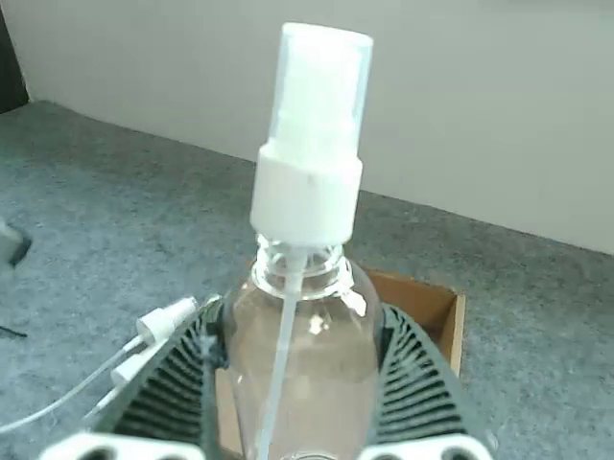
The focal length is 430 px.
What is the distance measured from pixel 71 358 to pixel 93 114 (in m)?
0.443

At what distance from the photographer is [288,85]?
0.274ft

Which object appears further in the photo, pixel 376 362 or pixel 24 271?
pixel 24 271

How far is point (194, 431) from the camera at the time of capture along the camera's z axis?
0.082m

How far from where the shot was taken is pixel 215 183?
490mm

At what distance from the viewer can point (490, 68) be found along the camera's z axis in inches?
14.86

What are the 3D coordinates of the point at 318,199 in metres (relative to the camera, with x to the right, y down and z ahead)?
(0.000, -0.006, 0.089)

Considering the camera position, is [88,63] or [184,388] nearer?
[184,388]

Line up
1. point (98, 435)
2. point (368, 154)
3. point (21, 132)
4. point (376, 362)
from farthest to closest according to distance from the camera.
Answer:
point (21, 132), point (368, 154), point (376, 362), point (98, 435)

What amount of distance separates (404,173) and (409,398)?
39.5cm

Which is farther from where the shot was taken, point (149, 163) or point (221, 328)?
point (149, 163)

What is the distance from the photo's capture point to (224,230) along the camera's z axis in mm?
420

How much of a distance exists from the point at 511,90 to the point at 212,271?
0.996 feet

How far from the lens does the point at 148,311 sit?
1.085 ft

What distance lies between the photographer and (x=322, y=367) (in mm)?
105

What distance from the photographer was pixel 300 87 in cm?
8.2

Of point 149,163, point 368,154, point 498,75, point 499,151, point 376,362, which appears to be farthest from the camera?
point 149,163

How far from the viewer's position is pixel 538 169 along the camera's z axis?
1.325 feet

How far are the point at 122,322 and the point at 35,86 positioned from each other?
513 mm

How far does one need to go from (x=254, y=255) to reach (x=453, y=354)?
7.76 inches

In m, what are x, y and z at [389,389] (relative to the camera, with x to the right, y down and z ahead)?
(0.015, 0.033, 0.091)

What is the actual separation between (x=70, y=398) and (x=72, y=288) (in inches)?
4.11

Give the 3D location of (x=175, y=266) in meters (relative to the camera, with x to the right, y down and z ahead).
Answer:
(-0.124, 0.031, 0.374)
